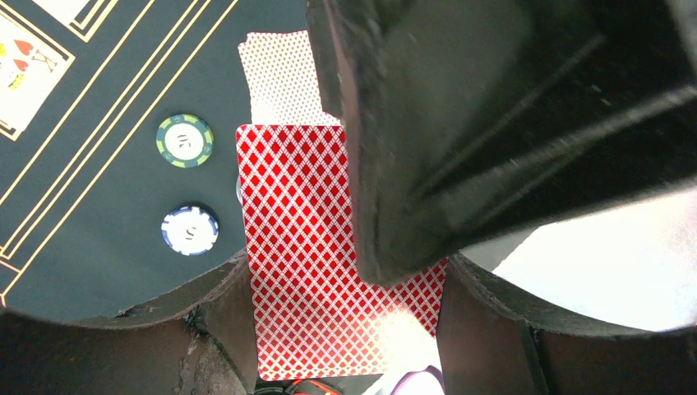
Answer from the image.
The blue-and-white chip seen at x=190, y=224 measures 4.2 cm across.
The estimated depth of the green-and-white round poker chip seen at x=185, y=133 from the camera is 26.7 cm.
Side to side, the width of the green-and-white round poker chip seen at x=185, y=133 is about 4.0 cm.
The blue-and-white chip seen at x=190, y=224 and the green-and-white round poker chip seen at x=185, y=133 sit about 7.1 cm from each other.
